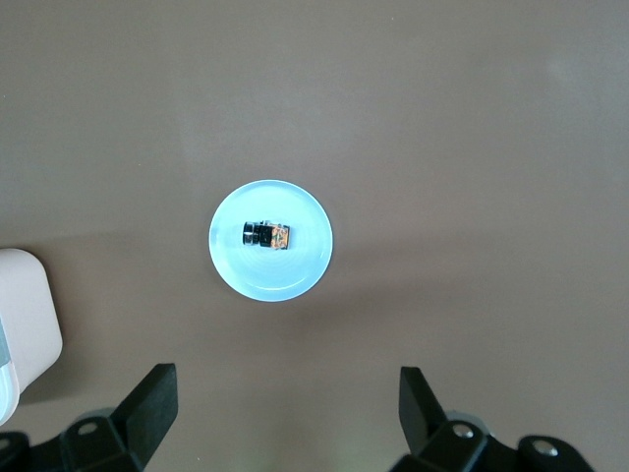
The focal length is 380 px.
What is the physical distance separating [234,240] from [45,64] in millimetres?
368

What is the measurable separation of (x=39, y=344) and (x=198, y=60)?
465 mm

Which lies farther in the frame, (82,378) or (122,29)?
(82,378)

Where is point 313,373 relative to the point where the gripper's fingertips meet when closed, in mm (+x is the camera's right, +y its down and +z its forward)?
(4, 161, 456)

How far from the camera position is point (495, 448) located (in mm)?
104

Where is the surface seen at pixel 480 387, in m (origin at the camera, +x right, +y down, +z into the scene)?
(0.271, 0.250, 0.627)

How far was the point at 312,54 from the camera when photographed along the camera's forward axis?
0.55 metres

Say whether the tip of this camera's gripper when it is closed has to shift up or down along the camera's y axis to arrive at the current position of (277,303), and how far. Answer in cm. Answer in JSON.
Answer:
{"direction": "down", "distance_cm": 4.4}

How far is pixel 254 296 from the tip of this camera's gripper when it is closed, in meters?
0.43

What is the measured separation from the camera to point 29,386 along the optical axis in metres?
0.62

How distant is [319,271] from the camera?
57.9 cm

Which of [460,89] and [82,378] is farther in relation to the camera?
[82,378]

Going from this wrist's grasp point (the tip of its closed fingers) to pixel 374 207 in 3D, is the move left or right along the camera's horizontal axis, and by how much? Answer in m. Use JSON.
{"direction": "right", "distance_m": 0.099}

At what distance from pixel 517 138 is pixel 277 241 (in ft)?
1.28

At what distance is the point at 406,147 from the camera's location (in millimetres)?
567

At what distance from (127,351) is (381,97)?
22.11 inches

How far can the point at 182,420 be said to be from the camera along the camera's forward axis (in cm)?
63.1

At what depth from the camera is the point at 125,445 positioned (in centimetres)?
11.1

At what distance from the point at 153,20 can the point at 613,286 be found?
810mm

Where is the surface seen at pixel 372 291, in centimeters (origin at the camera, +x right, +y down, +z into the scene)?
(8.8, 8.5, 60.0)

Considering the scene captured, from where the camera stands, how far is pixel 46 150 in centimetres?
56.0

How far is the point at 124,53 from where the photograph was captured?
54.1cm

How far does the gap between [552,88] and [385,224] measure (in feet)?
1.04

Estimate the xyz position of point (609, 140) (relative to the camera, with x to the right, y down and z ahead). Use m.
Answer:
(0.442, -0.147, 0.568)

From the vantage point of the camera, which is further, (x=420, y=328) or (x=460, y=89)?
(x=420, y=328)
